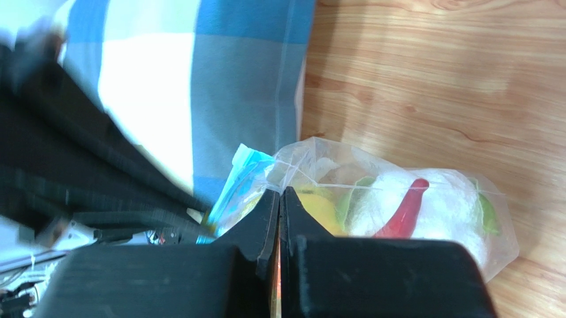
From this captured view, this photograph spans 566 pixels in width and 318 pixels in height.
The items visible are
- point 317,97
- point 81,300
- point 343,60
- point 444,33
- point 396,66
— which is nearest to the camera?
point 81,300

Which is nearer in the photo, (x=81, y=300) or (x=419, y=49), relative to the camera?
(x=81, y=300)

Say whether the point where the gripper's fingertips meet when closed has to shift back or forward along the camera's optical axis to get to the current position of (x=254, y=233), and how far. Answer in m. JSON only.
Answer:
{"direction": "back", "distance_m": 0.066}

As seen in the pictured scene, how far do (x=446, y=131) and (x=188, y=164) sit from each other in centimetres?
25.5

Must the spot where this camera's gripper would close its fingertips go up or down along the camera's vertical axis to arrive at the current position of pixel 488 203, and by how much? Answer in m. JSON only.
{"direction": "down", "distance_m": 0.021}

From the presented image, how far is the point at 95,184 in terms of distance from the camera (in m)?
0.129

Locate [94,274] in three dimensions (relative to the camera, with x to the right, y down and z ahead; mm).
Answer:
(-21, 13, 32)

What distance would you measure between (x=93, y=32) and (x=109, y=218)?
352mm

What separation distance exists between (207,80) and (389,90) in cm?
18.3

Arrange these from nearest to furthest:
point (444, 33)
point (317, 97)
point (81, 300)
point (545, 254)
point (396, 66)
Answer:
point (81, 300), point (545, 254), point (444, 33), point (396, 66), point (317, 97)

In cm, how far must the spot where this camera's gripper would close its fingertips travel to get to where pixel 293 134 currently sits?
15.6

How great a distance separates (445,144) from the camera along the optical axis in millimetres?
263

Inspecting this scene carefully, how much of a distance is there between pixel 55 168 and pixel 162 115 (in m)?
0.198

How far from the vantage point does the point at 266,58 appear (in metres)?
0.271

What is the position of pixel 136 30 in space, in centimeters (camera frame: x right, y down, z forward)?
(-16.0, -14.3, 31.6)

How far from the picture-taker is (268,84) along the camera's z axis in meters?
0.280

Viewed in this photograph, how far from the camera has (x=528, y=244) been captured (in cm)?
22.9

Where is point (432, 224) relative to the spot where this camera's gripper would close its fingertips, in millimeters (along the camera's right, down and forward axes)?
(122, 36, 74)

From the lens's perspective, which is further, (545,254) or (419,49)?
(419,49)

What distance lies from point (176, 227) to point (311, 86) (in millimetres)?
252

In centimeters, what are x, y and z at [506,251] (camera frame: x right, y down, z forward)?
(18.8, 7.7, 23.3)

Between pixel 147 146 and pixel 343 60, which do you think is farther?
pixel 147 146

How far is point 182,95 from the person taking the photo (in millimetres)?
282

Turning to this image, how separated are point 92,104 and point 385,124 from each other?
0.851ft

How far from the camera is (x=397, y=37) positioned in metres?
0.283

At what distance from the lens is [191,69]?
0.271 m

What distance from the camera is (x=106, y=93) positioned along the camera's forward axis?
37.9 centimetres
